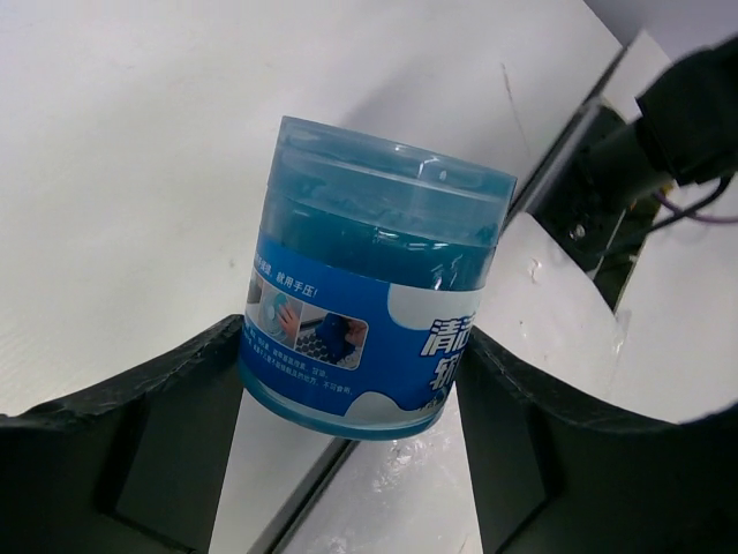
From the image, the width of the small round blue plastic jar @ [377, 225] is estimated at 2.2 inches.
